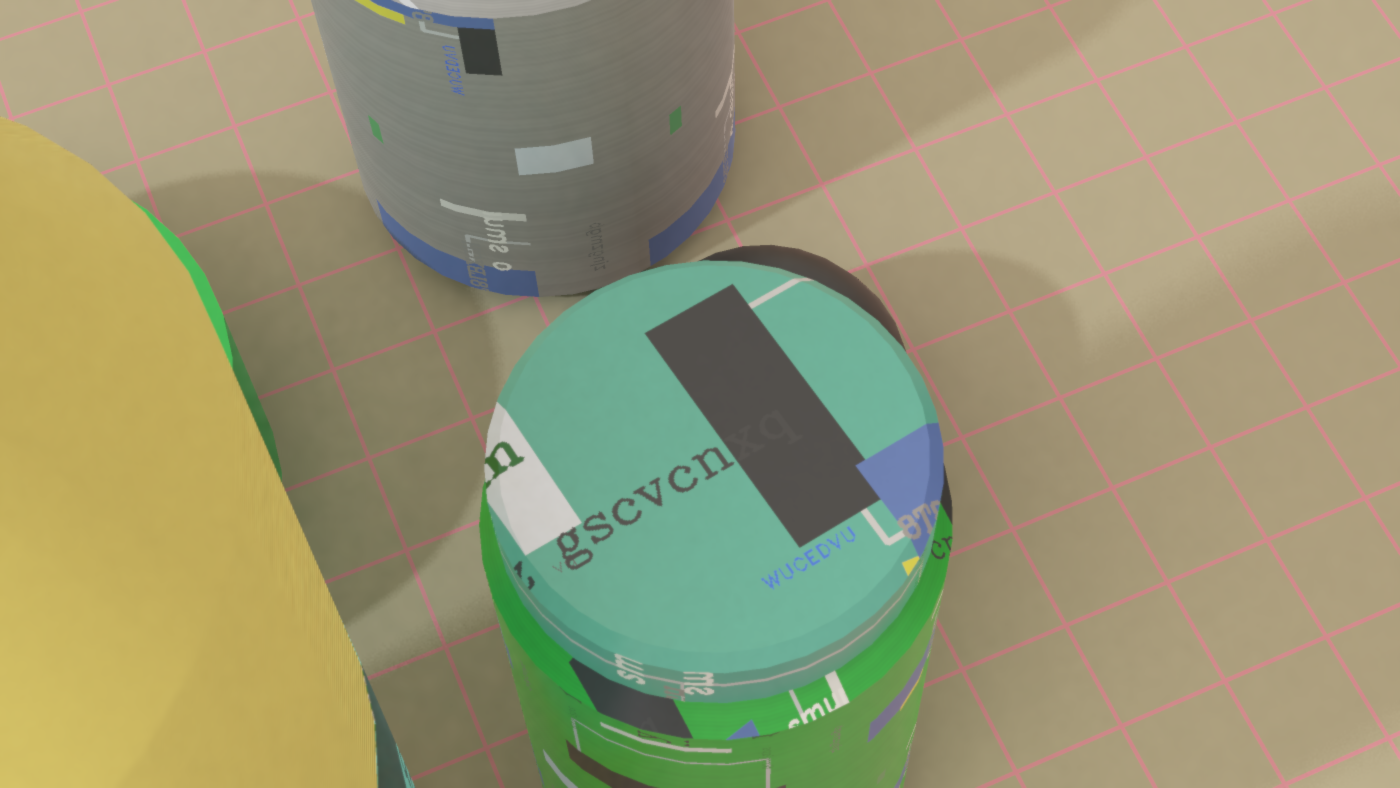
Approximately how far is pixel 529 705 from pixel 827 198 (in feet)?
0.582

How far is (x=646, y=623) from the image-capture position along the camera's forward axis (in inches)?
10.99

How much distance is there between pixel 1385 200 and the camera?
1.532 ft

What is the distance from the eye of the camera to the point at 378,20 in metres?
0.381

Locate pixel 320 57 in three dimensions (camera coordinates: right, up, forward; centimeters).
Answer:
(-8.5, 7.5, 49.0)

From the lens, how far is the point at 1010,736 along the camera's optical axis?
41.3 cm

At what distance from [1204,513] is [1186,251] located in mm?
61

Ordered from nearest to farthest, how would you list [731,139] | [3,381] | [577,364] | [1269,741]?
[3,381]
[577,364]
[1269,741]
[731,139]

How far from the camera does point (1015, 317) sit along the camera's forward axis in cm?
45.5

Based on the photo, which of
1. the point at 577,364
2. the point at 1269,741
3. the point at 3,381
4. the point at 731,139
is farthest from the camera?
the point at 731,139

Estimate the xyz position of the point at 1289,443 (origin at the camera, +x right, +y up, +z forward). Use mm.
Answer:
(119, -10, 440)

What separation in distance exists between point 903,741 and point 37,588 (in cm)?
20.3

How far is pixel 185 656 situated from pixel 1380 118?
36.6 centimetres

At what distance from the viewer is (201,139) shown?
48.0cm

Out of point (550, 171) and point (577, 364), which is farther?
point (550, 171)

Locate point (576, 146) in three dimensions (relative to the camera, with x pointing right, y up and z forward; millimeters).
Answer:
(-23, 46, 407)

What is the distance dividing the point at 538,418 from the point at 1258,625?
0.615ft

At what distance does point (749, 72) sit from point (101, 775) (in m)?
0.338

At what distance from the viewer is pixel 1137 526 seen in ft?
1.419

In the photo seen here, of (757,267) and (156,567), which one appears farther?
(757,267)

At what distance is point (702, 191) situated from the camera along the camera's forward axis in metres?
0.451

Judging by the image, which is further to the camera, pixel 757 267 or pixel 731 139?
pixel 731 139

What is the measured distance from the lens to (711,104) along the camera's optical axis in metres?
0.431
